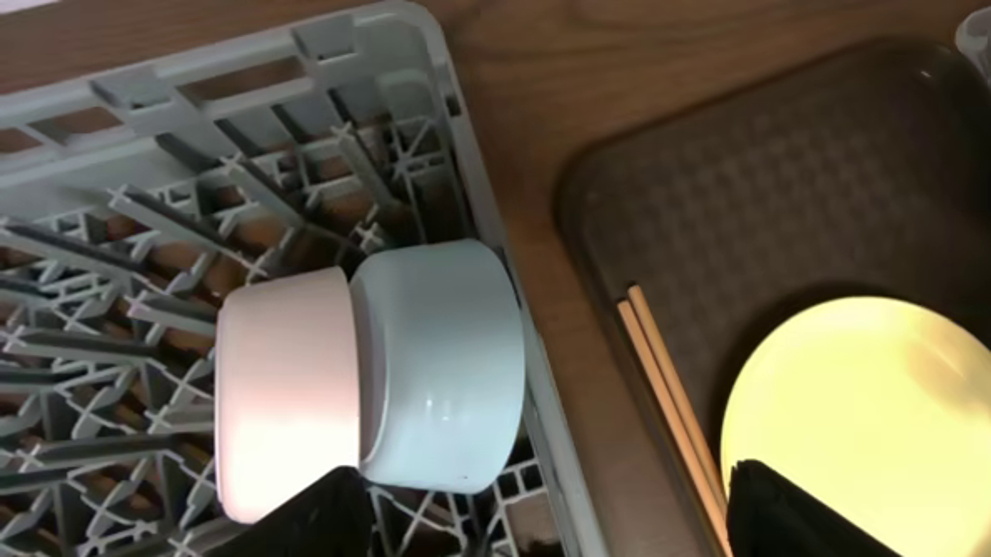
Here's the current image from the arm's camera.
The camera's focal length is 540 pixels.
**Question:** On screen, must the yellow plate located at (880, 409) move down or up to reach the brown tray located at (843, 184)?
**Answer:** Up

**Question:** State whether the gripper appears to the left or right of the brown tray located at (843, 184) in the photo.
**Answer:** Left

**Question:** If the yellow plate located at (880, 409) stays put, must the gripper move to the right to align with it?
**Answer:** Yes

